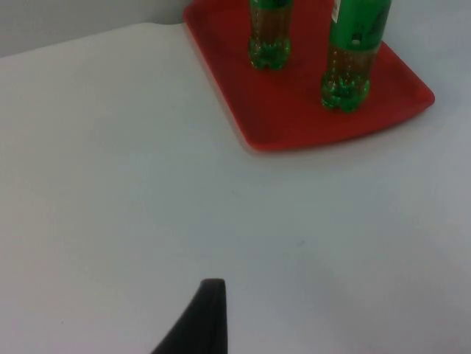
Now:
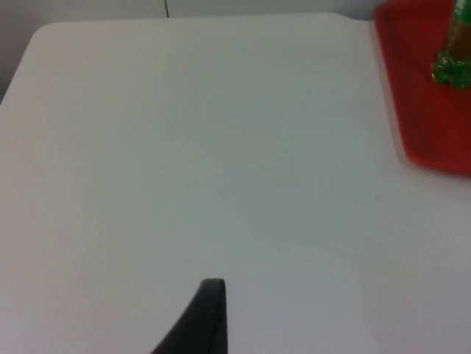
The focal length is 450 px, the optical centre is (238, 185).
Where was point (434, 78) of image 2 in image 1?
[254, 65]
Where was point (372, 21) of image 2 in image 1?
[185, 23]
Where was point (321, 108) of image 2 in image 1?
[158, 118]
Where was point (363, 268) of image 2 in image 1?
[236, 262]
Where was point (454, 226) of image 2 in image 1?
[304, 197]
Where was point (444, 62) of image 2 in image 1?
[259, 48]
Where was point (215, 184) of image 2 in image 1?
[67, 226]
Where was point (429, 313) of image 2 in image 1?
[303, 283]
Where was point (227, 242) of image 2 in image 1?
[95, 283]
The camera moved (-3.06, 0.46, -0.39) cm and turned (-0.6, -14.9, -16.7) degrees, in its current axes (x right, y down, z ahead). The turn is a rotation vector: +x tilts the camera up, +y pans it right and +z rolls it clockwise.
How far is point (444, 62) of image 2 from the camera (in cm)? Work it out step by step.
In image 1: (259, 48)
Lens distortion: small
Corrected for the turn = (259, 48) rotated by (0.6, 14.9, 16.7) degrees = (422, 65)
Disparity in x = 422 − 444 = -22 px
Pixels from centre = 422 − 238 = 184 px
Depth = (focal length × move right − pixels from centre × move ahead) / disparity = (450 × (-3.06) − 184 × (-0.39)) / (-22) = (-1377 − (-71.76)) / (-22) = -1305.24 / (-22) = 59.3 cm
